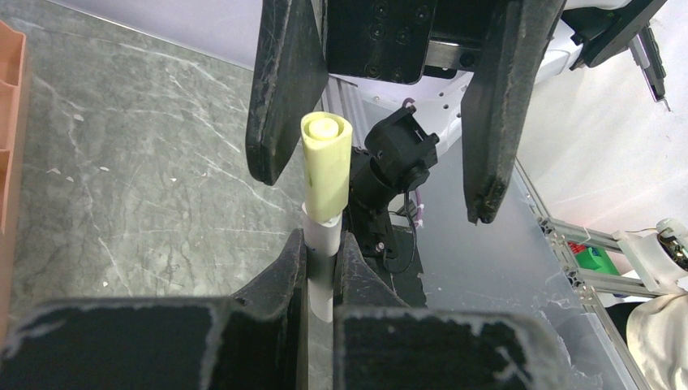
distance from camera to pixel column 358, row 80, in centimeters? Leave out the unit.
71.3
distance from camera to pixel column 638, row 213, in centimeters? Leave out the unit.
200.9
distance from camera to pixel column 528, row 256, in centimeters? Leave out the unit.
66.1
